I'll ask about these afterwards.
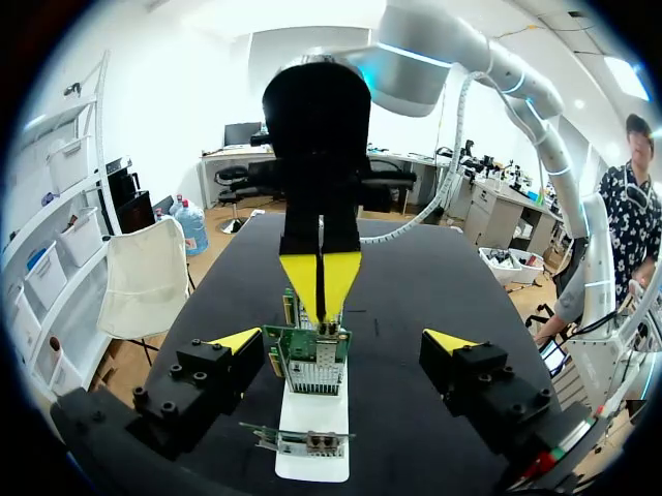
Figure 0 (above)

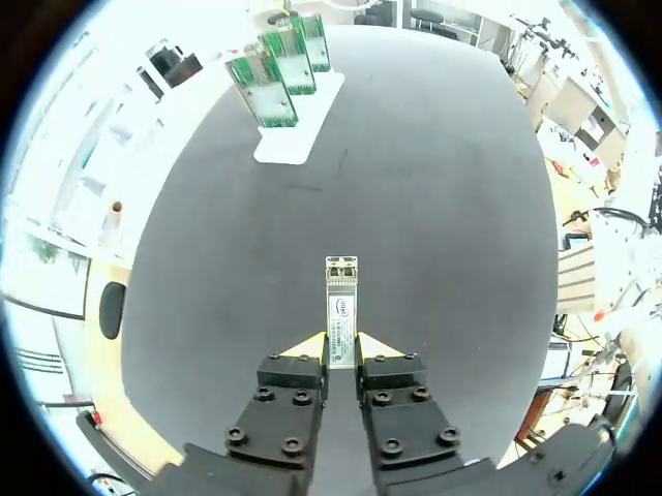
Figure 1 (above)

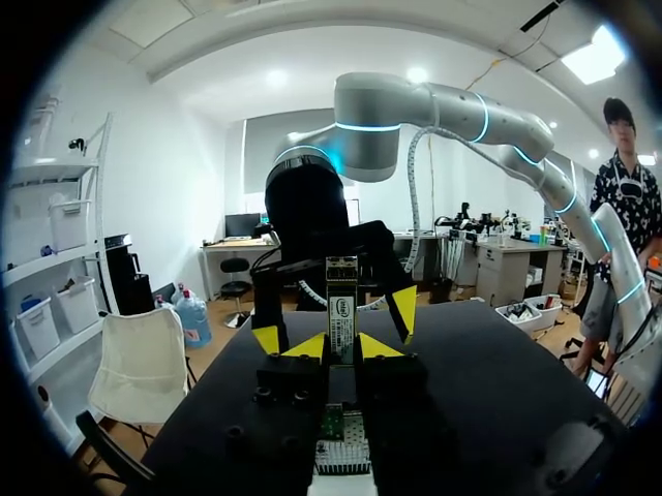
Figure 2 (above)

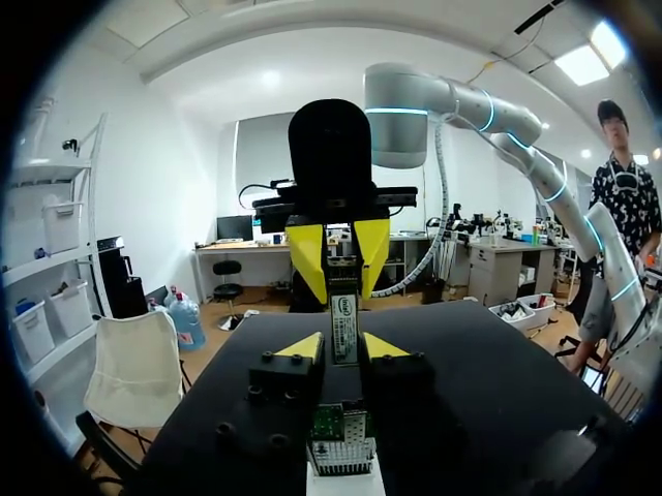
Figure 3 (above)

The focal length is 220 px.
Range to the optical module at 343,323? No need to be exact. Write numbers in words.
ten centimetres
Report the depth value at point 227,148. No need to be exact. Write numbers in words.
two hundred sixty-seven centimetres
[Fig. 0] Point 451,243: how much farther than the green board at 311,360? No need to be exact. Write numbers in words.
forty-two centimetres
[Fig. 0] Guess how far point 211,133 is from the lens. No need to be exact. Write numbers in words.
two hundred nineteen centimetres
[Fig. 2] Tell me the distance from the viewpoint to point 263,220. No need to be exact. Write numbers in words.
two hundred ninety-one centimetres
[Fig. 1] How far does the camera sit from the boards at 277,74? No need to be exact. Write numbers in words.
sixteen centimetres
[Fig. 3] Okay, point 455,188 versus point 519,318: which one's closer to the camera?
point 519,318
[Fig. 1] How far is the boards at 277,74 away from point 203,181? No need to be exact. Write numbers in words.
twenty-one centimetres
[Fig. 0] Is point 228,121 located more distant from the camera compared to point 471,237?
yes
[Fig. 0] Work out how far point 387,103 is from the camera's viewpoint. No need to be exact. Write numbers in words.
twenty-two centimetres
